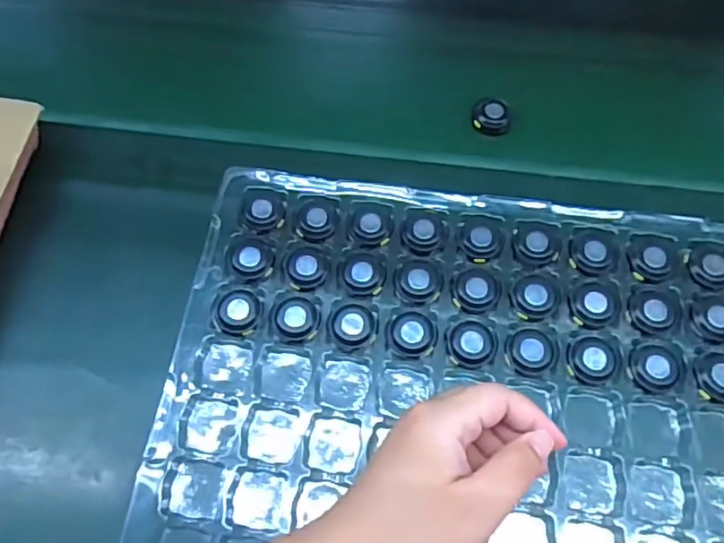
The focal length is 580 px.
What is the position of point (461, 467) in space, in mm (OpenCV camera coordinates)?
(45, 89, 265)

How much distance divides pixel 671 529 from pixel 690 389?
0.267 ft

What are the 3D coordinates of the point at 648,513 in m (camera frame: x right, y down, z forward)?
(0.162, 0.137, 0.330)

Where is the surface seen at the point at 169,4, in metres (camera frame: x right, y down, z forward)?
(-0.173, -0.240, 0.527)

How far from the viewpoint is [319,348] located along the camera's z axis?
0.366 metres

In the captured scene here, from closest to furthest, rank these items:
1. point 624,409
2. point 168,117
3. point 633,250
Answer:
point 624,409 → point 633,250 → point 168,117

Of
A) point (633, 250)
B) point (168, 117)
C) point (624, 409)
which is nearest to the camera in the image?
point (624, 409)

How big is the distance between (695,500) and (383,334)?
0.650 ft

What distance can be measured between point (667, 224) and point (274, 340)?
27.1cm

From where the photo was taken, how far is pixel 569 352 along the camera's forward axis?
1.183 ft

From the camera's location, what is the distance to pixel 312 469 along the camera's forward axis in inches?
13.39

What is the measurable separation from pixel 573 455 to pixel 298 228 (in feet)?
0.736

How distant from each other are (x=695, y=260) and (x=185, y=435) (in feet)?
1.126

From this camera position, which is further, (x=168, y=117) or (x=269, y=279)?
(x=168, y=117)

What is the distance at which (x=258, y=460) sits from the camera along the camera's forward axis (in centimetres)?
34.7

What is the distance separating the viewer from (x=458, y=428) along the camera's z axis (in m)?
0.269

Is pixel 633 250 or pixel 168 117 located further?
pixel 168 117

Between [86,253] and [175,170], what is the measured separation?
8.5cm

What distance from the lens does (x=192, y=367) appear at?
0.362 meters

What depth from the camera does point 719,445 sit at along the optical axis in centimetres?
34.5

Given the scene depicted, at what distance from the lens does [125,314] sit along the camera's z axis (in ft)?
1.295

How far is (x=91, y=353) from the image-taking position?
0.387 meters
